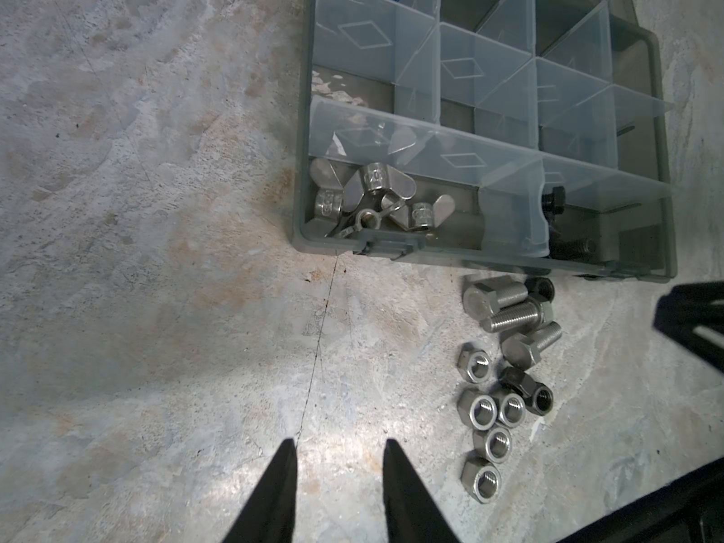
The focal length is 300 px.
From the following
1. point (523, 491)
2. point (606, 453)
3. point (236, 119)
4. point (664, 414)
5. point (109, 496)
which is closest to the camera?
point (109, 496)

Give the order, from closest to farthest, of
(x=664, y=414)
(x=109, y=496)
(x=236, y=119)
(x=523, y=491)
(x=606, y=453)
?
1. (x=109, y=496)
2. (x=236, y=119)
3. (x=523, y=491)
4. (x=606, y=453)
5. (x=664, y=414)

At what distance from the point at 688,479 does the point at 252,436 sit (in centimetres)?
40.9

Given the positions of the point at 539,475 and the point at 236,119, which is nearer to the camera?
the point at 236,119

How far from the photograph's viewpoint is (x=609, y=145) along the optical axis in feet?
0.765

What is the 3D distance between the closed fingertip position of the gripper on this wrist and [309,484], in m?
0.120

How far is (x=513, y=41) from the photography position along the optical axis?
0.740 ft

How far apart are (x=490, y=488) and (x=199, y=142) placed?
29.3cm

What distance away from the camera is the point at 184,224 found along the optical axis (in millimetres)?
176

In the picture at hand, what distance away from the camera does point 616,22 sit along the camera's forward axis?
0.859 feet

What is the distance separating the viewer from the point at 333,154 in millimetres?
202

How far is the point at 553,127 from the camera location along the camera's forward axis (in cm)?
27.7

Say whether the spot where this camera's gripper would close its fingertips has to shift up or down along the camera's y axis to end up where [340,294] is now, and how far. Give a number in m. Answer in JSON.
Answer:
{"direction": "up", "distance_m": 0.038}

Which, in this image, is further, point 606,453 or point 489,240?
point 606,453

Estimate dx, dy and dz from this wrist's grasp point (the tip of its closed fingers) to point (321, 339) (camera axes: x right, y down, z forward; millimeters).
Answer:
(-19, -11, 105)

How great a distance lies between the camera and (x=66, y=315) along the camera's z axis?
0.150 m

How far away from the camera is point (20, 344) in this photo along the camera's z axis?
0.142m

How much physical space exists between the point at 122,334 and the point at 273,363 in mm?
84

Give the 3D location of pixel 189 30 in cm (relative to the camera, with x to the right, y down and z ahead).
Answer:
(-11.0, -14.4, 18.9)

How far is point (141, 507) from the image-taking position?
0.502 feet

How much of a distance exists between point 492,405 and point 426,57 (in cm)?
22.2

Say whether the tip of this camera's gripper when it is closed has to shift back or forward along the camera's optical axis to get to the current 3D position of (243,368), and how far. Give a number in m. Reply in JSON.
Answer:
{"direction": "forward", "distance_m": 0.086}

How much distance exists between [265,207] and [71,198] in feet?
0.340

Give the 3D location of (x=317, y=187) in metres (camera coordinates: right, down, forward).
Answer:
(-0.030, -0.052, 0.202)

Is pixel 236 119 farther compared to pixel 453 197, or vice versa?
pixel 453 197

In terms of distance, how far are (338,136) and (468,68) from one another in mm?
111

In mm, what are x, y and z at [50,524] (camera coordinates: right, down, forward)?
(-156, 118, 138)
